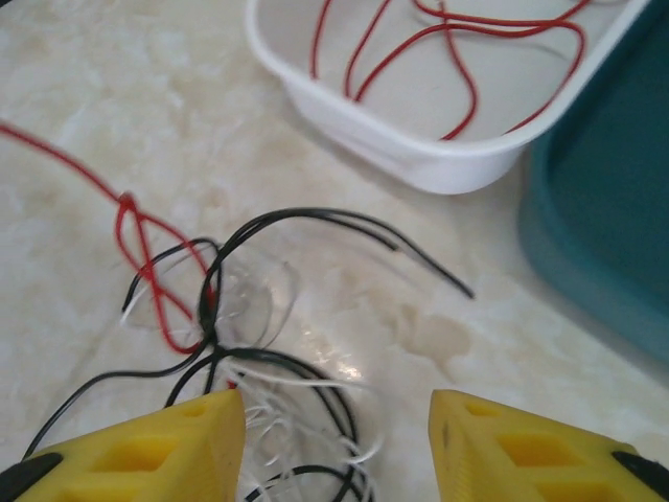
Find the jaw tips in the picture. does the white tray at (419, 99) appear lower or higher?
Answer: higher
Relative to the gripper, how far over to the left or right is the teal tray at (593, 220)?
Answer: right by 13.4 cm
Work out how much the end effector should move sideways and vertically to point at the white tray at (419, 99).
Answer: right by 5.1 cm, up by 5.0 cm
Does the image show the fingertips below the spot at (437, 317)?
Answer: yes
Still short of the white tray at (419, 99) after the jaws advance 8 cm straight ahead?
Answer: yes
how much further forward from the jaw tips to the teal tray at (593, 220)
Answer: 12.9 cm
